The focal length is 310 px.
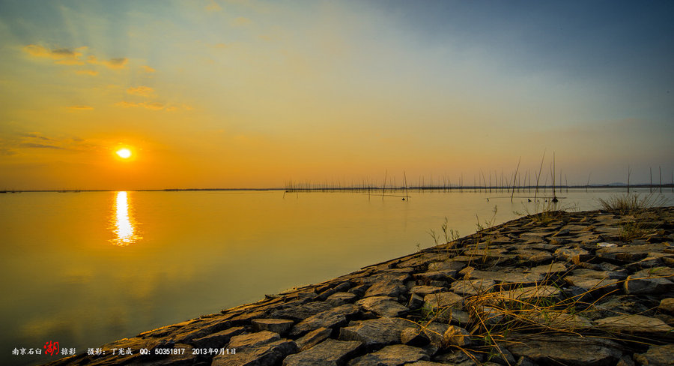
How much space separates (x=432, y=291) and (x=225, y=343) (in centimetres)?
234

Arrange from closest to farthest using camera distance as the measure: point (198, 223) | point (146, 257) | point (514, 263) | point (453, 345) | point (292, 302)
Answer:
point (453, 345)
point (292, 302)
point (514, 263)
point (146, 257)
point (198, 223)

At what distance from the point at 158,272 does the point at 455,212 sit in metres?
20.3

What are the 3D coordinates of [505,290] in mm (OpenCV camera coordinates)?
(1850, 1183, 3361)

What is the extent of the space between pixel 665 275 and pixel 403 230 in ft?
37.0

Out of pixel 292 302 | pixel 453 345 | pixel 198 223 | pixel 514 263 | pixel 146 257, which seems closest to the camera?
pixel 453 345

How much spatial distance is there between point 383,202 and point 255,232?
91.1 feet

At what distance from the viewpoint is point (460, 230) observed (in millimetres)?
13688

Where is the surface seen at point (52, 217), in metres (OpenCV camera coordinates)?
(-20.97, 2.51, 22.48)

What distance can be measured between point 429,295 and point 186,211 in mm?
28208

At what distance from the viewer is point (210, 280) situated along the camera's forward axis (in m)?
7.30

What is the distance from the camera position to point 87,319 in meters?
5.32

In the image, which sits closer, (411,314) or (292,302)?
(411,314)

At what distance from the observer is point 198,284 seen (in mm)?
7039

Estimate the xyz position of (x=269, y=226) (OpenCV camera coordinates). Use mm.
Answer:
(-3655, 2348, 16656)

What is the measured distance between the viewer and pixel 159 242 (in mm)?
12172

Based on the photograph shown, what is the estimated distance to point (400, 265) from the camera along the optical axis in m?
5.54

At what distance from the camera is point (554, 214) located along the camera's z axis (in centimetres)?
1179

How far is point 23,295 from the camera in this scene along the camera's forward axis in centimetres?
645

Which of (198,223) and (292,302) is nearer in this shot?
(292,302)

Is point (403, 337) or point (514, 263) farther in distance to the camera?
point (514, 263)

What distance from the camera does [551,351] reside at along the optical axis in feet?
7.11

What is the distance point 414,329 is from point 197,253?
30.7 ft
